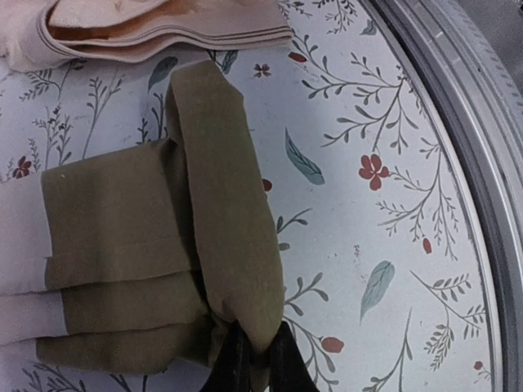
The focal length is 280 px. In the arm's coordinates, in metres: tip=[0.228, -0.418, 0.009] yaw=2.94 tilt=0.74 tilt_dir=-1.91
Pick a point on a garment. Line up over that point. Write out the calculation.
Garment: at (148, 306)
Where the gripper would land: (260, 332)
Gap right in the picture ≈ -0.042 m
Gap up in the picture ≈ 0.009 m
Picture right, in the arm's axes = (cos(yaw), sin(yaw)) = (cos(2.94), sin(2.94)) = (-0.980, 0.200)
Picture up, in the arm's axes = (-sin(yaw), cos(yaw)) = (-0.200, -0.980)
Move = gap right × picture right + gap up × picture up = -0.042 × (-0.980, 0.200) + 0.009 × (-0.200, -0.980) = (0.039, -0.017) m
Target = tip + move = (0.228, -0.418) + (0.039, -0.017) = (0.267, -0.435) m
Distance to move = √(0.039² + (-0.017)²) = 0.043 m
Lined up before moving (within 0.02 m)? 0.043 ≥ 0.02, so no
